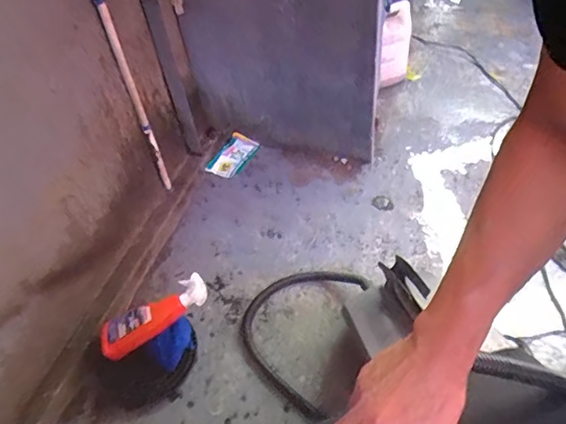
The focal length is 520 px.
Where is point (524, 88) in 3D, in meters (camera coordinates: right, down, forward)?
(0.851, -0.439, 1.862)

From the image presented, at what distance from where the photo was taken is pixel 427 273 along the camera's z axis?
1418 millimetres

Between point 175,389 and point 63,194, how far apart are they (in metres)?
0.550

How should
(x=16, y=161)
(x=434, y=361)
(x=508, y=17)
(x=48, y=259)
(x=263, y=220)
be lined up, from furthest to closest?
(x=508, y=17) → (x=263, y=220) → (x=48, y=259) → (x=16, y=161) → (x=434, y=361)

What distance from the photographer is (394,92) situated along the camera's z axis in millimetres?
1878

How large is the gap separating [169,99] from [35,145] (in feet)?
1.622

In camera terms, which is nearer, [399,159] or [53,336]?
[53,336]

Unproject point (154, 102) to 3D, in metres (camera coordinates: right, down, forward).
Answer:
(-0.358, -0.306, 1.422)

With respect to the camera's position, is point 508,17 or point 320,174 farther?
point 508,17

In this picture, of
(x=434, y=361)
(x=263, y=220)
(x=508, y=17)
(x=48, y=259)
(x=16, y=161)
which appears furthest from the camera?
(x=508, y=17)

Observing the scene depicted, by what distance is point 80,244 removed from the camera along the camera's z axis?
1.307 meters

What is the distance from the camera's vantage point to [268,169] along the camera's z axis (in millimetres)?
1725

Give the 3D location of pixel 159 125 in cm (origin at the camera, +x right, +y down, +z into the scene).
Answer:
(-35.9, -25.1, 148.0)

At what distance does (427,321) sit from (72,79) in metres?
0.920

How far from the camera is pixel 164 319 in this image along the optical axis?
1214mm

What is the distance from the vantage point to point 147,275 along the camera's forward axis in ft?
5.024

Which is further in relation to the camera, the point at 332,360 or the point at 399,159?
the point at 399,159

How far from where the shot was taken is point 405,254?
1.453 meters

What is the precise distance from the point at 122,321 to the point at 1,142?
0.523m

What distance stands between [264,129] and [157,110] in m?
0.420

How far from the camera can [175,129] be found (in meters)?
1.549

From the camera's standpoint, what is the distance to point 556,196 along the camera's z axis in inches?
17.81

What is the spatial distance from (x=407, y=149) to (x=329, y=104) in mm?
345
